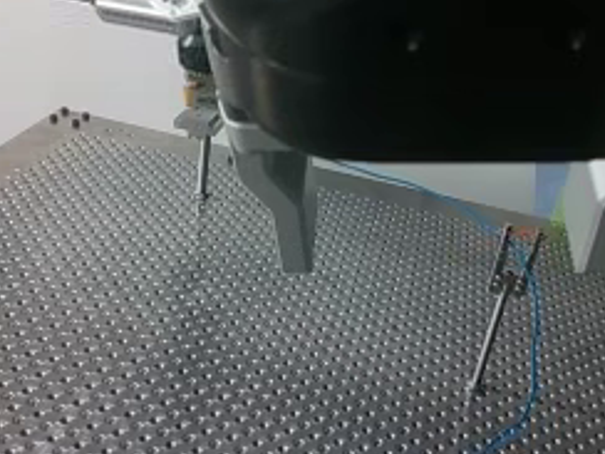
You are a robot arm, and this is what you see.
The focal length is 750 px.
farther target (pixel [333, 437], pixel [316, 281]): pixel [316, 281]
the thin post seen at [494, 323] camera distance: 64 cm
direct distance the table seen at [75, 343]–the thin post seen at [494, 323]: 36 cm
farther of pixel [177, 224] and the table seen at [75, 343]: pixel [177, 224]
pixel [142, 437] distance from viewpoint: 58 cm
